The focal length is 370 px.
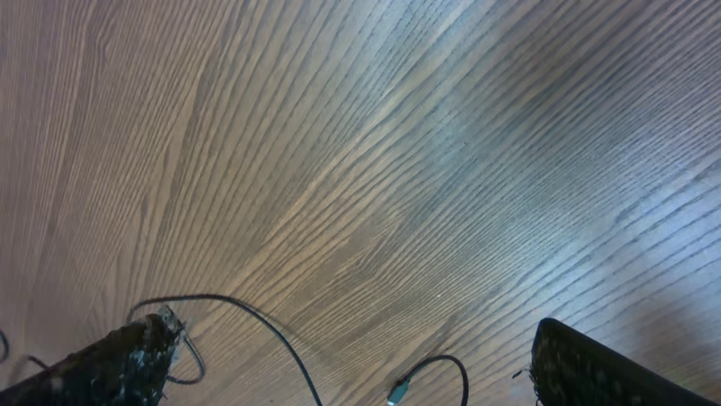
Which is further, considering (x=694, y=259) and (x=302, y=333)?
(x=302, y=333)

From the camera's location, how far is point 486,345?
31.6 cm

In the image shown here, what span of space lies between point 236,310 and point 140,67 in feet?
0.832

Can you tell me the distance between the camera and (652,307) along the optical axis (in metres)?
0.257

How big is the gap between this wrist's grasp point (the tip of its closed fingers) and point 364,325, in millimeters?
266

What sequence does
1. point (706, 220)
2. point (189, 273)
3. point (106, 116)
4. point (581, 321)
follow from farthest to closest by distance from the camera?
point (189, 273), point (106, 116), point (581, 321), point (706, 220)

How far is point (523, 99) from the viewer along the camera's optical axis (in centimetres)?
22.5

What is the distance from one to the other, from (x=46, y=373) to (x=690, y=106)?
0.288m

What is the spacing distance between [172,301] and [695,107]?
490 millimetres

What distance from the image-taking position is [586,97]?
0.703 ft

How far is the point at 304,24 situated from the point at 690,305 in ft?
1.066

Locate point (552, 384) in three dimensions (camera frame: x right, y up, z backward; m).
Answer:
(0.047, -0.044, -0.087)

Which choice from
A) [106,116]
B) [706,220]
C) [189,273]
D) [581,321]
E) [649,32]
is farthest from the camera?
[189,273]

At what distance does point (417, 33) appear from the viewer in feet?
0.743

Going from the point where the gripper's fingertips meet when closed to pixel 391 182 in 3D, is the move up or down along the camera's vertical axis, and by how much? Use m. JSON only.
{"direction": "up", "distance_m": 0.050}

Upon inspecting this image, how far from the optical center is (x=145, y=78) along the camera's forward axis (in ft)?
0.989

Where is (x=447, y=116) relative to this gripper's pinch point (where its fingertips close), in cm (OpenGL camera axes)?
(6.0, 9.1, -14.8)

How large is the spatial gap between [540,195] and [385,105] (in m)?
0.122

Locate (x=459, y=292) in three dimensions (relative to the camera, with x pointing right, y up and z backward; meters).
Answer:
(0.084, -0.075, -0.300)

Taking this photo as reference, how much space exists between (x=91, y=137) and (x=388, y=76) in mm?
298

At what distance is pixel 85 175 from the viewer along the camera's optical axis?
14.81 inches

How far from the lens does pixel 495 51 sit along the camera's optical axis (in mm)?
218

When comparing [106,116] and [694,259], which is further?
[106,116]

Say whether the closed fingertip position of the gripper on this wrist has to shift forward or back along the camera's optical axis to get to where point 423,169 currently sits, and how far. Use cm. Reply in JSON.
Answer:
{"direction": "forward", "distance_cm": 16.9}

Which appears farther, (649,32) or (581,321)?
(581,321)

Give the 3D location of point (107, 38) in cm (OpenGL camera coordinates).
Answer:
(-20.5, 13.3, -29.6)

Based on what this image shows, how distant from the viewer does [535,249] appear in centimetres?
26.5
